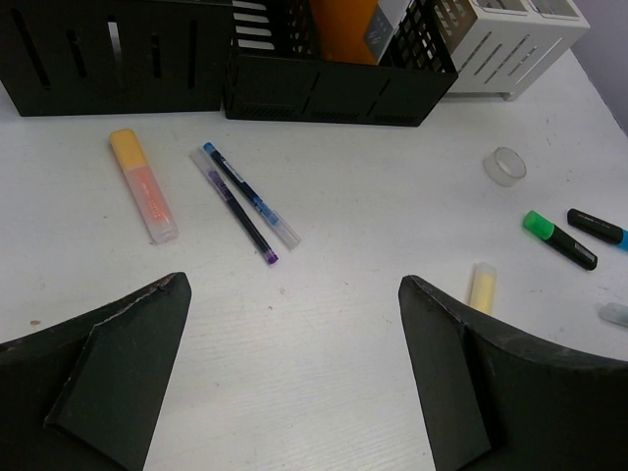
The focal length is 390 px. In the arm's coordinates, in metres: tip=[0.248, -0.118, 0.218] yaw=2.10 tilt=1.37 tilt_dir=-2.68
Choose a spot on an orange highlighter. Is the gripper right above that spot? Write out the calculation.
Orange highlighter: pixel (143, 183)
Where the gripper would land: (227, 365)
Error right in the image ≈ -0.093 m
Error up in the image ≈ 0.152 m
Image right, in the arm's axes = (cos(yaw), sin(yaw)) = (cos(2.10), sin(2.10)) = (-0.505, 0.863)
Image up, in the arm's axes = (-sin(yaw), cos(yaw)) = (-0.863, -0.505)
Move = error right × image right + error up × image up = -0.093 × (-0.505, 0.863) + 0.152 × (-0.863, -0.505) = (-0.084, -0.157) m
New position = tip + move = (0.248, -0.118) + (-0.084, -0.157) = (0.164, -0.275) m
Length of the move = √((-0.084)² + (-0.157)²) = 0.178 m
Lined up (within 0.02 m)? 0.178 ≥ 0.02, so no
